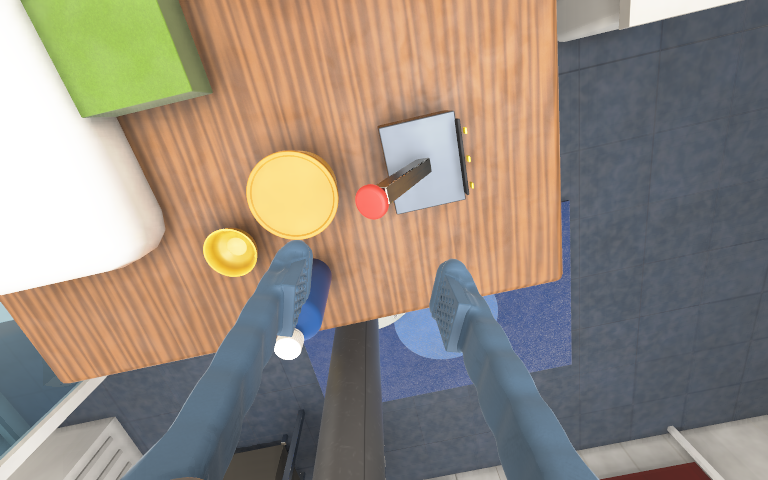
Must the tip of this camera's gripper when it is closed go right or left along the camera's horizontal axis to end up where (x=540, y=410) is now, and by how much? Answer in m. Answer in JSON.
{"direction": "right", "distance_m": 0.050}

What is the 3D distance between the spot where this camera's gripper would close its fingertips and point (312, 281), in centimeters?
32.7

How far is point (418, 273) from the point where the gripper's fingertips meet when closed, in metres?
0.409

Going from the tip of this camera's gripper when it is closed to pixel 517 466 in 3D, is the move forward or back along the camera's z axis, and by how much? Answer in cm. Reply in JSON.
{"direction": "back", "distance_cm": 8.5}

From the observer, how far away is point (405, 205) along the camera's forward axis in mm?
470

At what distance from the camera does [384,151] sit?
1.449ft

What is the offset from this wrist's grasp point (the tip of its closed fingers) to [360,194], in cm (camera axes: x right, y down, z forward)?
(-1.8, -6.6, 15.6)

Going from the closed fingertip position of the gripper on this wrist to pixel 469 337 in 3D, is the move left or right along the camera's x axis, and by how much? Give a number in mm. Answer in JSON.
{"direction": "right", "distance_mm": 40}

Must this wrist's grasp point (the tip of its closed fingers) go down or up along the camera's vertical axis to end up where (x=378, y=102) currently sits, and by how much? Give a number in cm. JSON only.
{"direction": "up", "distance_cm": 21.6}

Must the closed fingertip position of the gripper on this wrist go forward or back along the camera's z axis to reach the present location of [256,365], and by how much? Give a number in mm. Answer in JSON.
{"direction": "back", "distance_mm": 73}

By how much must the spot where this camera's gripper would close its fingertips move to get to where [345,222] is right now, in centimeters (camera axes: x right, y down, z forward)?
(-5.6, -4.9, 36.3)

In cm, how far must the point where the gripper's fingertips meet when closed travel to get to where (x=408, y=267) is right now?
40.0

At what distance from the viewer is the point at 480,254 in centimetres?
56.9

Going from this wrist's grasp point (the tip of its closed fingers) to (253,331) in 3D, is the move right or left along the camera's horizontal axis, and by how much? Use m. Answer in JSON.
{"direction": "left", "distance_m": 0.036}

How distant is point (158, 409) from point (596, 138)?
245.3 cm

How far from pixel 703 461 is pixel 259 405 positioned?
237.4cm

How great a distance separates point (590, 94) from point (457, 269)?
1465 mm

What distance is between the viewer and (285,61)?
45.1 centimetres

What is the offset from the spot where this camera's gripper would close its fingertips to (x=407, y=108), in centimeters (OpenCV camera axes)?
(3.9, -20.9, 30.4)

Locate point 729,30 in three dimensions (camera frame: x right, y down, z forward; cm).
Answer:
(126.0, -76.4, 122.3)
